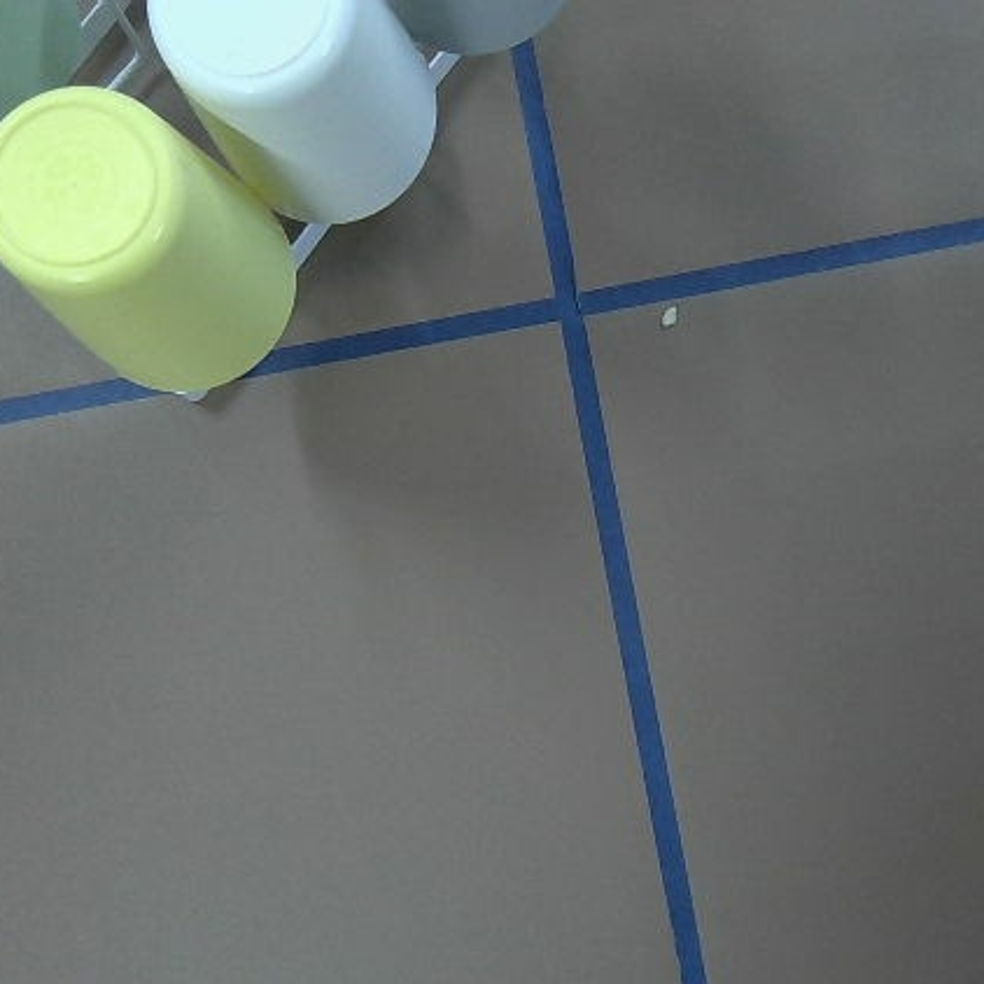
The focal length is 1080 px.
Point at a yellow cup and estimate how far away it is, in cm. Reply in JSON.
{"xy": [117, 222], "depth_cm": 28.2}
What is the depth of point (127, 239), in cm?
28.2
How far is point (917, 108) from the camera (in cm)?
44.0
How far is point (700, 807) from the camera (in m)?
0.424
